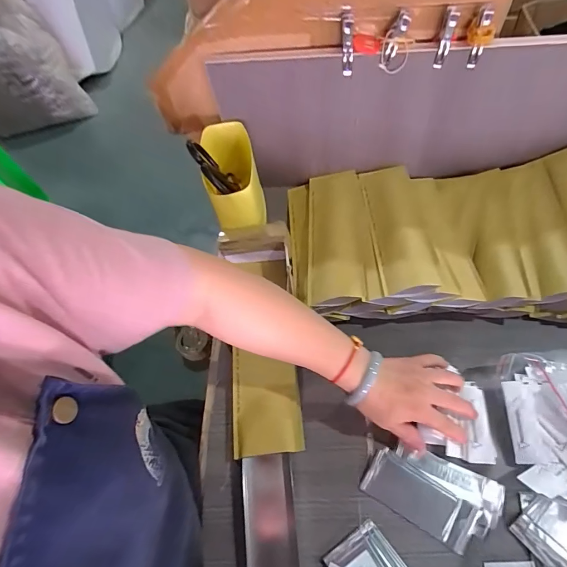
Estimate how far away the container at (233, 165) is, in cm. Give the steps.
Edge pixels: (217, 123), (244, 229)
Physical span ≈ 15.8 cm
Span in the image = √((244 − 217)² + (229 − 123)²) = 109 px
Focal length ≈ 350 px
Depth = focal length × physical span ÷ span in the image = 350 × 15.8 ÷ 109 = 50.7 cm
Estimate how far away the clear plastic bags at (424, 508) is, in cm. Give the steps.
Edge pixels: (373, 454), (488, 531)
Physical span ≈ 15.3 cm
Span in the image = √((488 − 373)² + (531 − 454)²) = 138 px
Depth = focal length × physical span ÷ span in the image = 350 × 15.3 ÷ 138 = 38.8 cm
